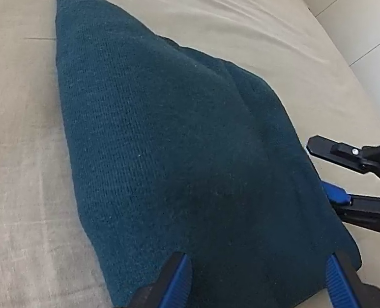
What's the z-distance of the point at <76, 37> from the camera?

Roughly 7.9 inches

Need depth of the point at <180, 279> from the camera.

Roughly 3.8 inches

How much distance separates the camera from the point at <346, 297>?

Roughly 3.0 inches

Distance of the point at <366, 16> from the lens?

Roughly 64.5 inches

